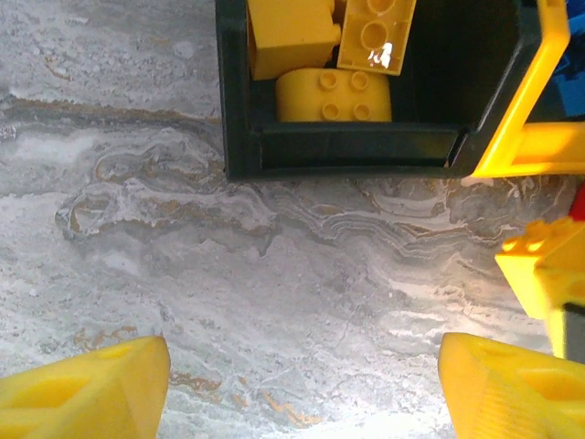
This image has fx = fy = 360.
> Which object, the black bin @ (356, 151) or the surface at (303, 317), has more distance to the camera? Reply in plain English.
Farther: the surface at (303, 317)
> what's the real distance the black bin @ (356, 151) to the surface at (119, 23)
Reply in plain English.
roughly 0.143 metres
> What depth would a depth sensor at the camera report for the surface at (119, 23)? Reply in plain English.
I'd say 0.186 metres.
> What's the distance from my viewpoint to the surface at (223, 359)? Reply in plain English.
Around 0.176 metres.
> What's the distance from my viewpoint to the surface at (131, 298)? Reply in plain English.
The depth is 0.172 metres.
